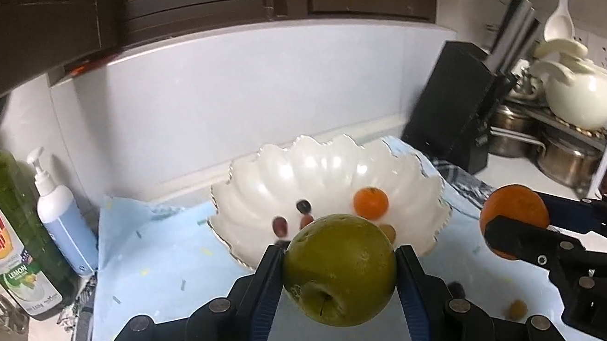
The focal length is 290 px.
(1) On screen, must the yellowish fruit near 341,262 move down or up to reach the black knife block near 443,127?
Solution: up
(2) Looking at this image, is the yellowish fruit near 341,262 too wide for a gripper whose fingers open to 0.096 meters? Return a boolean.
Solution: false
(3) The white scalloped plate near 266,183 needs to end up where the black knife block near 443,127 is; how far left/right, up/down and forward/back should it go by the camera's axes? Use meters. No need to be exact. Use signs: + is right and up and forward.
Solution: (0.29, 0.10, 0.07)
(4) Using the yellowish fruit near 341,262 as the anchor, say whether the black knife block near 443,127 is right or left of it in the image.
Solution: right
